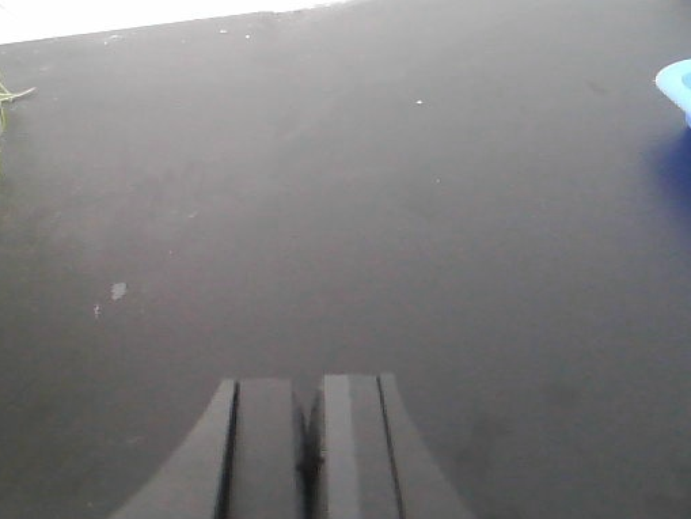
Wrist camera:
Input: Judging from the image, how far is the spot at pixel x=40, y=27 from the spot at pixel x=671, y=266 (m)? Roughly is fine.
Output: 0.72
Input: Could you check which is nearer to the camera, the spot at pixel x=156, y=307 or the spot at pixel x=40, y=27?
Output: spot at pixel x=156, y=307
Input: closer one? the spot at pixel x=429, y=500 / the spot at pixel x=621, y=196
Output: spot at pixel x=429, y=500
